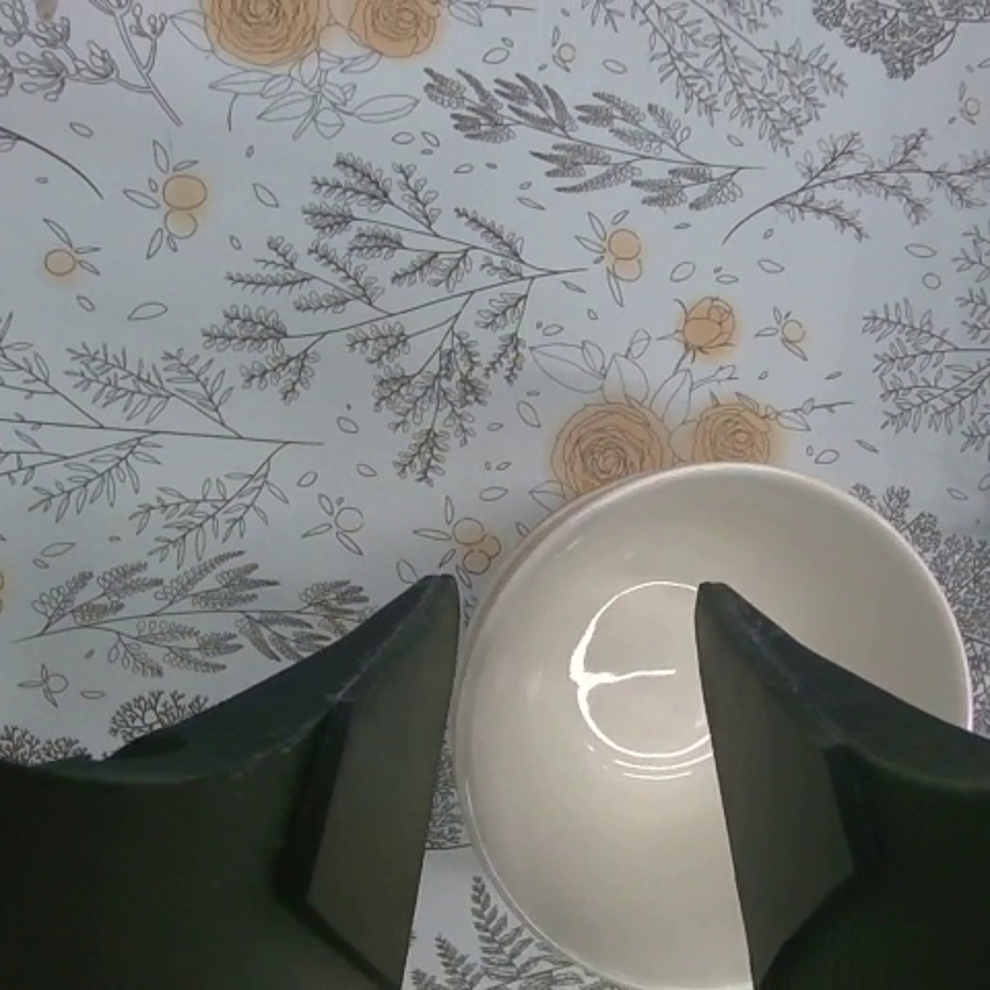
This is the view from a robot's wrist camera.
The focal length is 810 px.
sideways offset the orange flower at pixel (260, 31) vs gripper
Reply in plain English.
The left-right offset of the orange flower at pixel (260, 31) with respect to the end effector is 10.2 centimeters to the left.
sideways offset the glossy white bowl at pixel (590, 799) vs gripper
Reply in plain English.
The left-right offset of the glossy white bowl with respect to the end effector is 0.4 centimeters to the right.
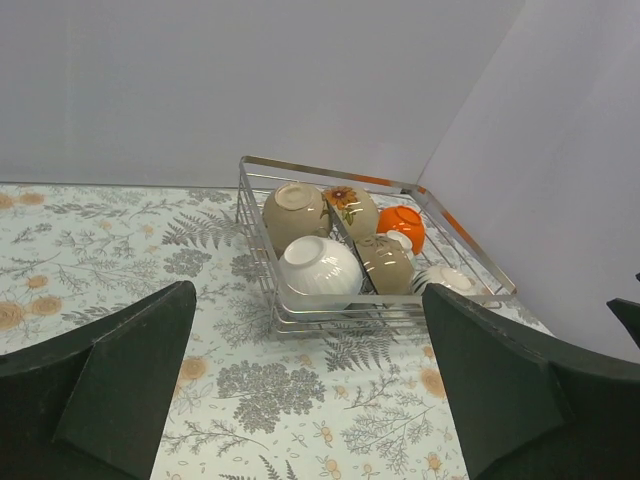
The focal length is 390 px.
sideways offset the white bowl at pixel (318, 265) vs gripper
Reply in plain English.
The left-right offset of the white bowl at pixel (318, 265) with respect to the end effector is 0.8 centimeters to the right.
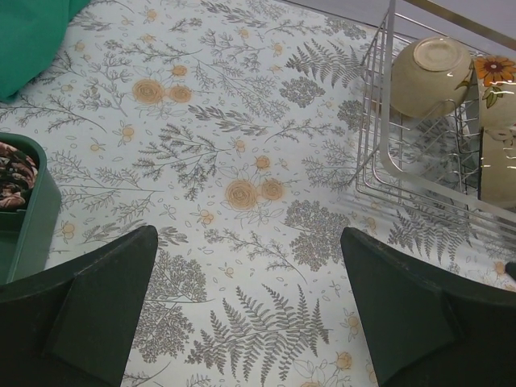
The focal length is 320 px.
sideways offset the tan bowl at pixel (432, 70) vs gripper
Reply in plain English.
The left-right offset of the tan bowl at pixel (432, 70) with respect to the end effector is 23.3 centimeters to the right.
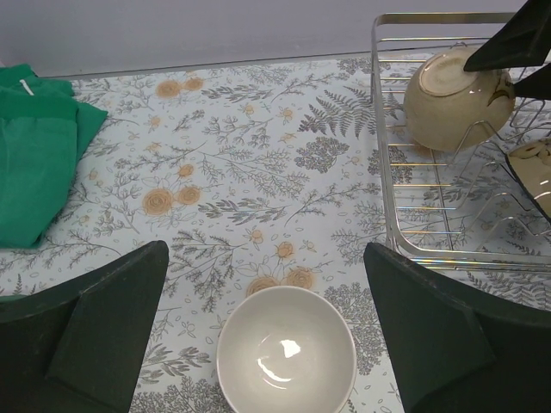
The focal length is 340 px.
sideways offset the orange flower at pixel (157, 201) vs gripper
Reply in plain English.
The left-right offset of the orange flower at pixel (157, 201) with respect to the end effector is 14.1 centimeters to the left.
